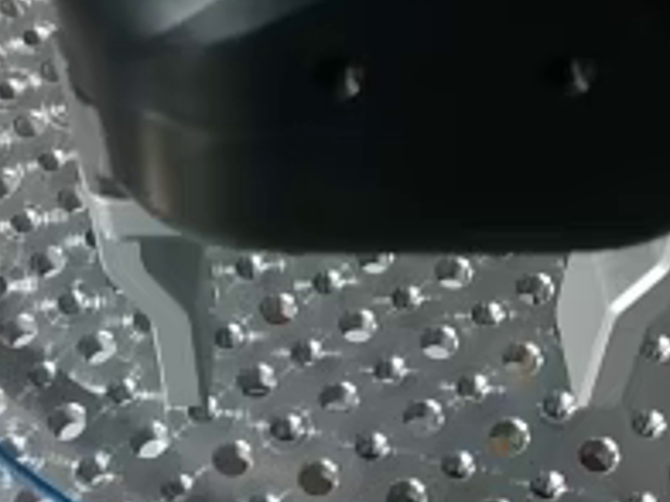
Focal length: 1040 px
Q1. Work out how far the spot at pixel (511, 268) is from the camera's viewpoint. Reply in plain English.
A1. About 25.7 cm from the camera.

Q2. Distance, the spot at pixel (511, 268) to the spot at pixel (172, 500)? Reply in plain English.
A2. About 9.9 cm.

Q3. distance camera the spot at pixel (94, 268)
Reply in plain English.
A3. Estimated at 25.9 cm.

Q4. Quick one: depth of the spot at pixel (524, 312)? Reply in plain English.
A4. Estimated at 25.1 cm.

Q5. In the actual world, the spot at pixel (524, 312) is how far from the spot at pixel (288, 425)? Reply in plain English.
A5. approx 6.4 cm

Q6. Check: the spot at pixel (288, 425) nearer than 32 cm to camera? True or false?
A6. true

